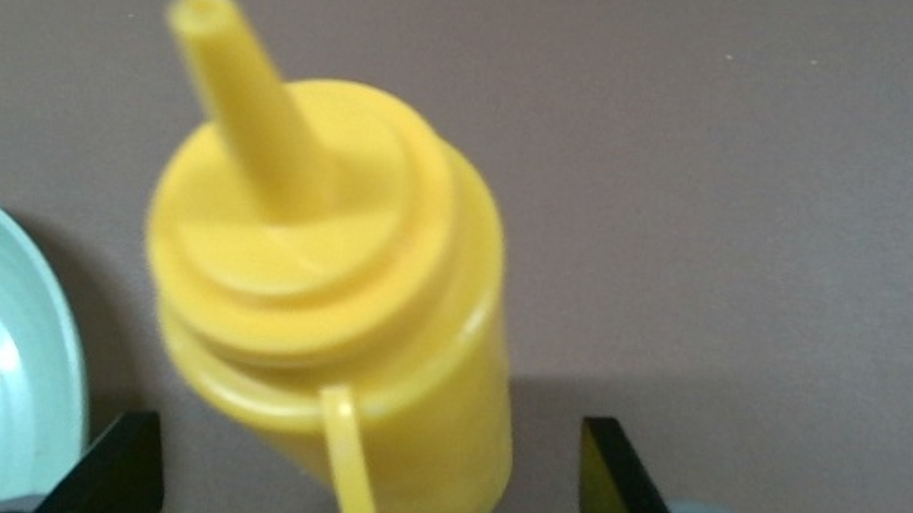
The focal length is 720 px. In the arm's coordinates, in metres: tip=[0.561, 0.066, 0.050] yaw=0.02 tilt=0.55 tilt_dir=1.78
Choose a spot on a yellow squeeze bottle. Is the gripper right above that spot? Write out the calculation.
Yellow squeeze bottle: pixel (323, 237)
Going straight down, the gripper lands at: (378, 434)
Error right in the picture ≈ 0.011 m (as if seen from straight overhead; perspective puts the point's pixel left of the landing spot)
Error up in the picture ≈ 0.014 m
Picture right, in the arm's axes = (cos(yaw), sin(yaw)) = (cos(0.02), sin(0.02)) = (1.000, 0.020)
Picture up, in the arm's axes = (-sin(yaw), cos(yaw)) = (-0.020, 1.000)
Move = error right × picture right + error up × picture up = 0.011 × (1.000, 0.020) + 0.014 × (-0.020, 1.000) = (0.011, 0.014) m
New position = tip + move = (0.561, 0.066) + (0.011, 0.014) = (0.572, 0.080) m
Distance to move = √(0.011² + 0.014²) = 0.018 m
Lined up (within 0.02 m)? 0.018 < 0.02, so yes
